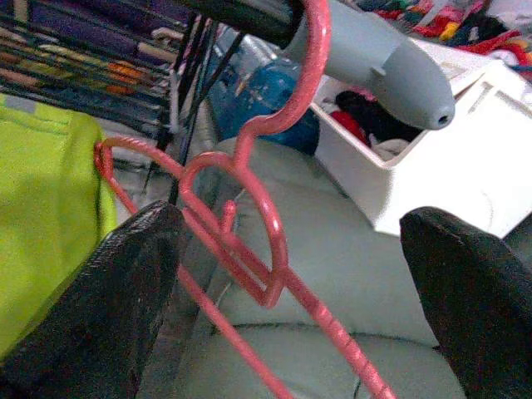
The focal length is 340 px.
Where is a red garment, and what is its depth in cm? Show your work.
Position in the image: (341, 116)
Edge pixels: (335, 111), (366, 137)
Span in pixels = sqrt((366 - 335)^2 + (137 - 111)^2) = 40 px
Physical span ≈ 7.7 cm
Depth = focal length * physical span / span in pixels = 340 * 7.7 / 40 = 65.5 cm
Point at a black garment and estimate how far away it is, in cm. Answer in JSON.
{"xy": [87, 352], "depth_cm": 5.7}
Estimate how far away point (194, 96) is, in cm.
62.3
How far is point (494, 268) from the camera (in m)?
0.07
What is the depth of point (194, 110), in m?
0.62
